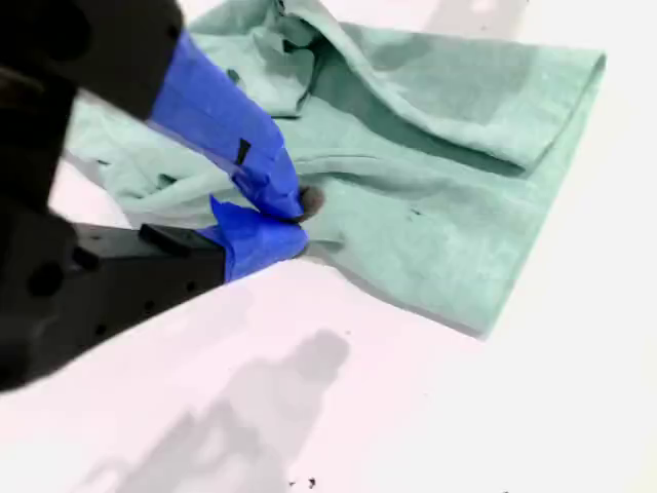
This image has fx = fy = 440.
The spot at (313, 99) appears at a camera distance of 236 mm.
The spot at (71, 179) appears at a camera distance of 266 mm.
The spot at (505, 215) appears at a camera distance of 179 mm.
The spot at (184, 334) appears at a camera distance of 203 mm.
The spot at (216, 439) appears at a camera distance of 177 mm.
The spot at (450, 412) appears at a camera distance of 160 mm.
